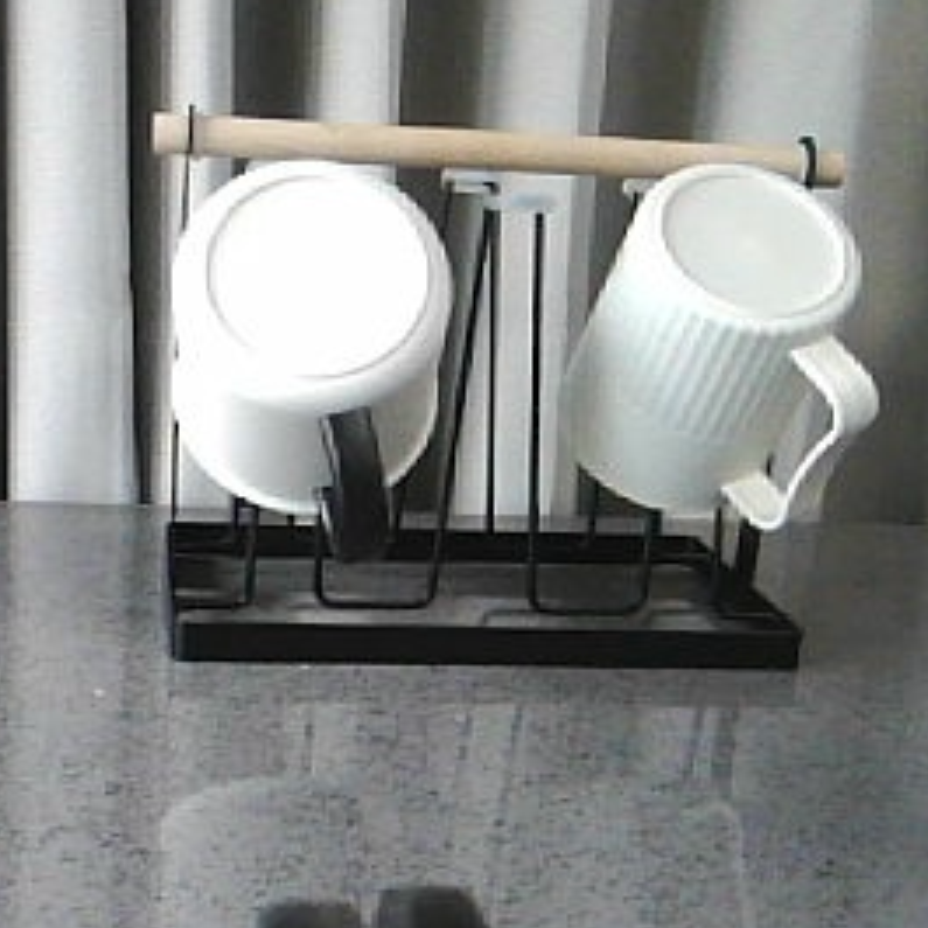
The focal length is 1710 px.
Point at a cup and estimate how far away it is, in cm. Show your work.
Location: (705, 355)
Edges: (668, 508), (808, 195)
Size in pixels = √((808 − 668)² + (508 − 195)²) = 343 px
Real size ≈ 11.6 cm
Distance from the camera = focal length × real size / size in pixels = 1710 × 11.6 / 343 = 57.8 cm
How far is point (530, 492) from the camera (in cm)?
70.9
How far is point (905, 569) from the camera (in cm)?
75.2
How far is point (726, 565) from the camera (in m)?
0.72
